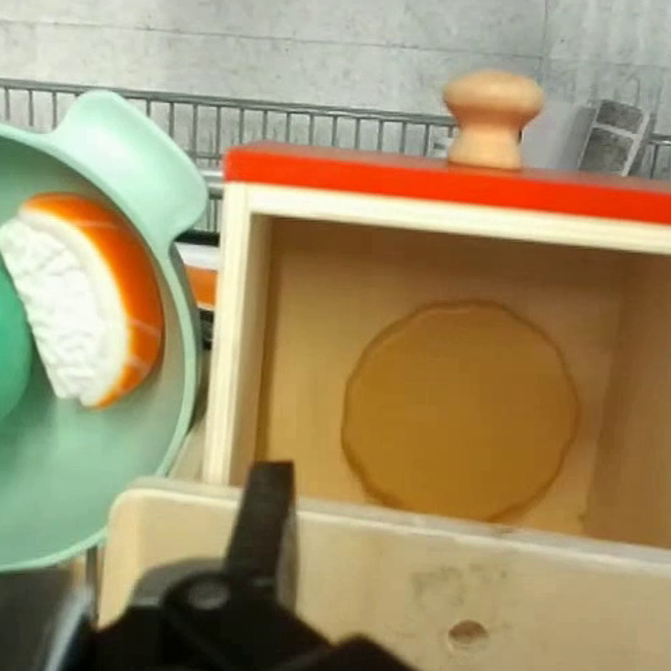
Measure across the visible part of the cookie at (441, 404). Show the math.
Actual size ≈ 6.7 cm
Endpoints: (344, 391), (580, 424)
Size in pixels = √((580 - 344)² + (424 - 391)²) = 238 px
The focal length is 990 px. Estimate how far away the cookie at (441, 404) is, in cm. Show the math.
Depth = focal length × actual size / size in pixels = 990 × 6.7 / 238 = 27.9 cm
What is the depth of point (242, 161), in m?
0.189
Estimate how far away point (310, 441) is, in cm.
28.9
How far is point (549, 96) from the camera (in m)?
0.953
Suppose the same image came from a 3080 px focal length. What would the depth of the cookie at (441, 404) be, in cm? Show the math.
Depth = focal length × actual size / size in pixels = 3080 × 6.7 / 238 = 86.7 cm
